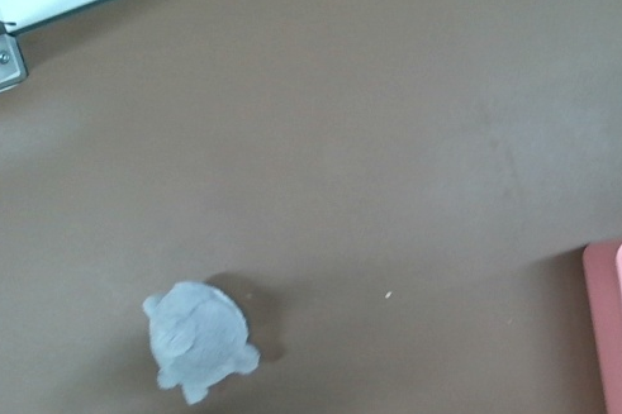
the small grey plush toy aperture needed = 8.6 centimeters
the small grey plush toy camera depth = 44.2 centimeters
